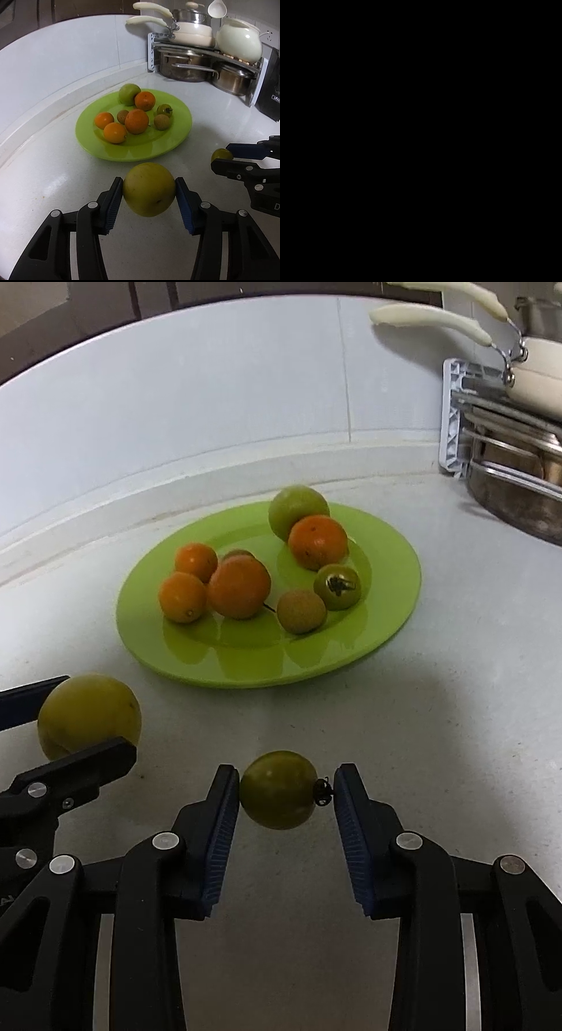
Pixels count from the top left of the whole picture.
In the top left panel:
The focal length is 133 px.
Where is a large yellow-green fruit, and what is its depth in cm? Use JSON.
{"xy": [149, 190], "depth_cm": 9.8}
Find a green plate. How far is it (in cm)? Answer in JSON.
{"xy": [176, 138], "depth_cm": 20.1}
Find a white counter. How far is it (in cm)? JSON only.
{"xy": [42, 183], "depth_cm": 16.2}
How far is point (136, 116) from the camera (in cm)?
20.5
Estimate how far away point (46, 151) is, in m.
0.209
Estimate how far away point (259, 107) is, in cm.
31.9
